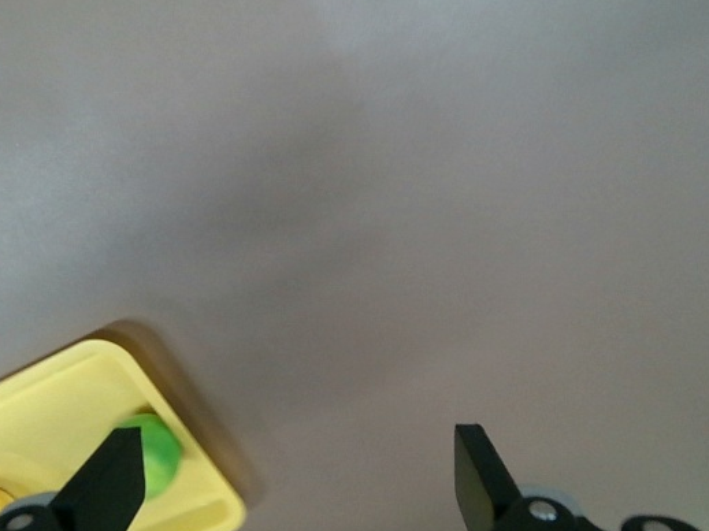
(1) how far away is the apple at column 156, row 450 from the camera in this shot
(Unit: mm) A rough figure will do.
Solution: ~522 millimeters
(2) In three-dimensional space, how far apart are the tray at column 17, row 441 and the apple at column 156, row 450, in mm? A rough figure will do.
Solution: ~194 millimeters
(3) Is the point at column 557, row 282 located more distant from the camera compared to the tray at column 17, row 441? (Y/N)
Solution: N
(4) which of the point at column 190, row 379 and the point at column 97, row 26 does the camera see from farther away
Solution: The point at column 190, row 379
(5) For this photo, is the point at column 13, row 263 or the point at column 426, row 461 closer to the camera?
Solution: The point at column 13, row 263
